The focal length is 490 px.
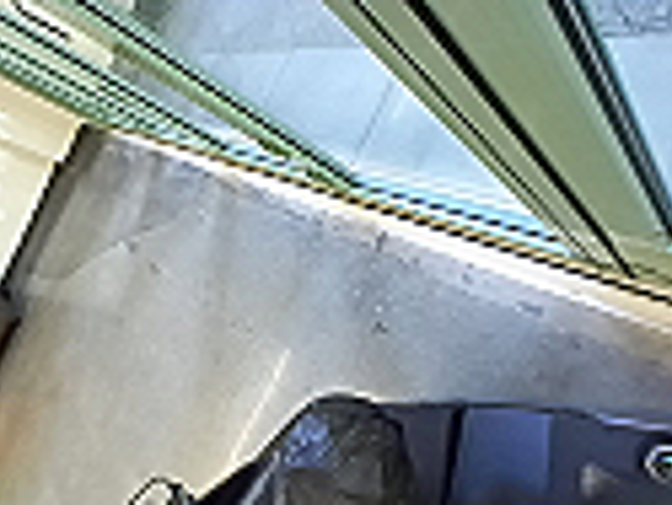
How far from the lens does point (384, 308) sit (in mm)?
1431

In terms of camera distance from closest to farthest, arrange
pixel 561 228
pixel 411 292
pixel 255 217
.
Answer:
pixel 561 228, pixel 411 292, pixel 255 217

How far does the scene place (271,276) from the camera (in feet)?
6.066

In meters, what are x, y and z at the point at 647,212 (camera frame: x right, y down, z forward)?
(0.455, -0.059, 0.682)

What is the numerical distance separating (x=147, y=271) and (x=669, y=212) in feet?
7.837

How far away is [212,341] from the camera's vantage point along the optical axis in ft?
6.490

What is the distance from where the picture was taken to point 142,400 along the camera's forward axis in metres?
2.205

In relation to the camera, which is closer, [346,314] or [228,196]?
[346,314]

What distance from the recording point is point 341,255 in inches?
64.20

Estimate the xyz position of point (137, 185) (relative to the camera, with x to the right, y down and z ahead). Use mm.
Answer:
(-1194, -406, 2996)

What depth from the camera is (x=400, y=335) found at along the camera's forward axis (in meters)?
1.360

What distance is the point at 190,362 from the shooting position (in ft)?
6.667

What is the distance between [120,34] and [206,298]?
123.5 centimetres

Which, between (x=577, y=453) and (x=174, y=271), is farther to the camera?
(x=174, y=271)

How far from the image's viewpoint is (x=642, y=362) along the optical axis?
3.057ft

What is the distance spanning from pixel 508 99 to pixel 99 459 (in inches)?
96.77

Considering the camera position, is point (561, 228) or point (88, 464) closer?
point (561, 228)

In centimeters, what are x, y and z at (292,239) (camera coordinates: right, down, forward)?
(-15.9, -5.1, 183.7)

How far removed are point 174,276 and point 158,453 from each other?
2.586 feet

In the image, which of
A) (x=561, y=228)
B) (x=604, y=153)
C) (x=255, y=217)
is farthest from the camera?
(x=255, y=217)

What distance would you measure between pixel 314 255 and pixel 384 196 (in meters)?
0.379

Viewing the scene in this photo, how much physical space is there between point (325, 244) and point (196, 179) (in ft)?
3.691

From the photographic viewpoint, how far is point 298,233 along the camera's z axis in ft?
5.969
